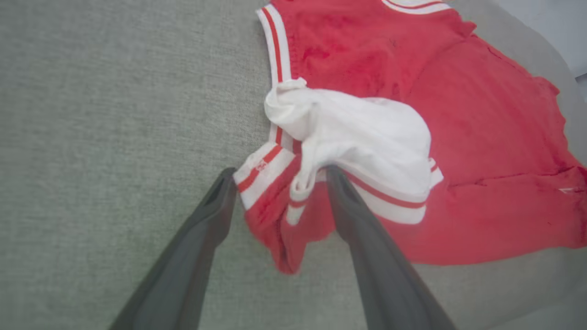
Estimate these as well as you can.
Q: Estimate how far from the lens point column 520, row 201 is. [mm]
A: 215 mm
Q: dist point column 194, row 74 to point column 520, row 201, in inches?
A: 12.4 in
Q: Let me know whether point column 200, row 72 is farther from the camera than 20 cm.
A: No
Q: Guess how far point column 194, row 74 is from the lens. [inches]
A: 5.3 in
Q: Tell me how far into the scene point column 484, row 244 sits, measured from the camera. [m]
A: 0.192 m
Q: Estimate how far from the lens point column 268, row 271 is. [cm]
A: 13.0 cm
